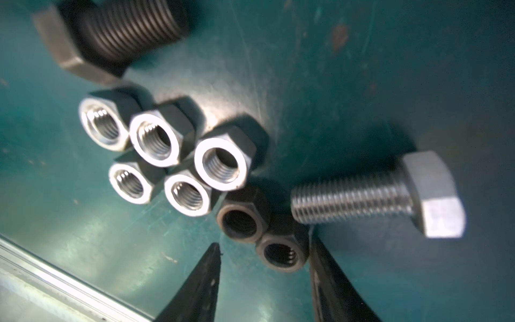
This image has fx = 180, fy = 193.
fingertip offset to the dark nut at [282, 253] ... Right: 0.8 centimeters; up: 0.7 centimeters; back: 0.2 centimeters.
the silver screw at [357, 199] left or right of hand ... Right.
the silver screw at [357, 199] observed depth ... 6.2 centimeters.
